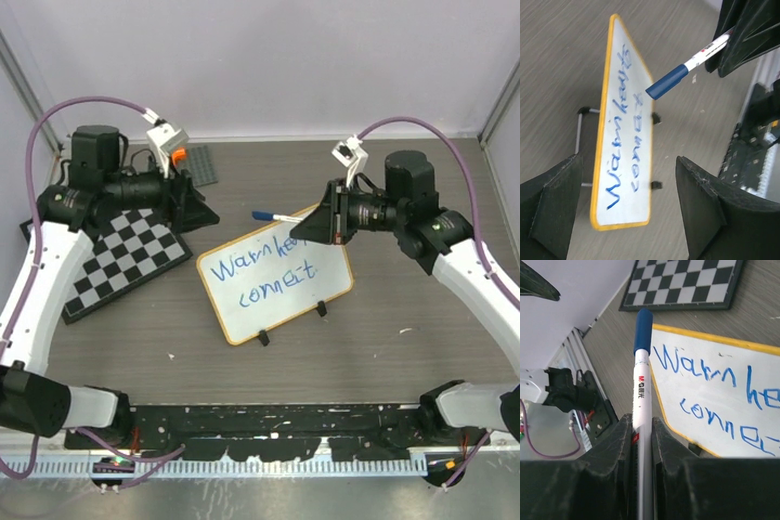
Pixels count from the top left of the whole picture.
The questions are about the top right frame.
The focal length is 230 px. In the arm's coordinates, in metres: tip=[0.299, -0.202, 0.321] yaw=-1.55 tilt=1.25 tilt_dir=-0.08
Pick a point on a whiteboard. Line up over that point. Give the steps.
Whiteboard: at (630, 211)
Where the gripper would land: (596, 185)
Offset right in the image ≈ 0.065 m
Offset up in the image ≈ -0.024 m
Image right, in the arm's axes = (cos(yaw), sin(yaw)) = (cos(-1.55), sin(-1.55)) = (0.021, -1.000)
Image up, in the arm's axes = (-sin(yaw), cos(yaw)) = (1.000, 0.021)
Move = offset right * image right + offset up * image up = 0.065 * (0.021, -1.000) + (-0.024) * (1.000, 0.021) = (-0.023, -0.066) m
New position = tip + move = (0.299, -0.202) + (-0.023, -0.066) = (0.276, -0.268) m
Length of the move = sqrt((-0.023)^2 + (-0.066)^2) = 0.070 m
Lined up to begin with (within 0.02 m)? 0.070 >= 0.02, so no
